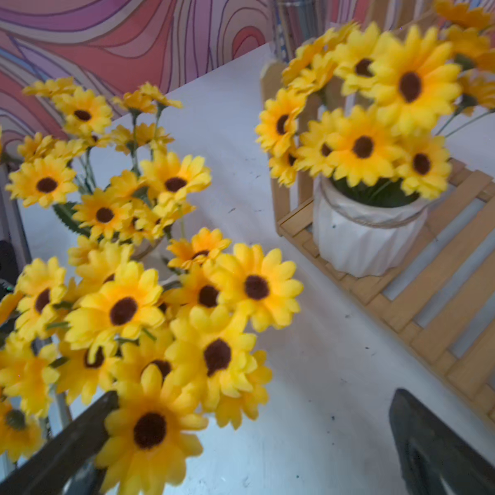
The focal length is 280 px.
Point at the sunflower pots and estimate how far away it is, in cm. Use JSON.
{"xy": [365, 240], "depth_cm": 21.3}
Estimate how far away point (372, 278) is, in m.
0.257
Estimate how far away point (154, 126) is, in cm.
24.4
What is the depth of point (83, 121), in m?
0.197
